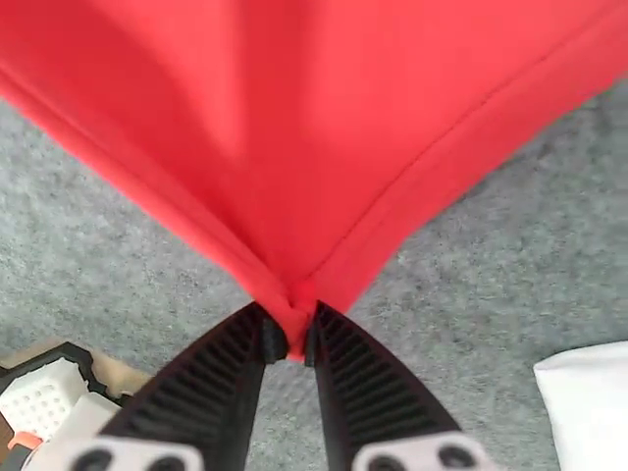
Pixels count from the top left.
Q1. Next, the distance between pixel x=163, y=163 and pixel x=34, y=28. Give it in cm. Tell me briefly.
A1. It comes to 5.5 cm.

Q2. Looking at this photo, what's the depth of pixel x=163, y=163 in cm? Tell me briefly.
A2. Looks like 15.6 cm.

Q3. At what distance from the camera does pixel x=197, y=423 appear in cm? Tell me briefly.
A3. Around 8.3 cm.

Q4. Tell me which of pixel x=563, y=427 and pixel x=103, y=38 is more distant from the lens. Tell me briefly.
A4. The farther one is pixel x=563, y=427.

Q5. Estimate depth: pixel x=34, y=28. Give it in cm. Tell me briefly.
A5. Its depth is about 13.8 cm.

Q6. In this picture, how far from the camera is pixel x=312, y=221 in cm? Tell me briefly.
A6. Roughly 15.7 cm.

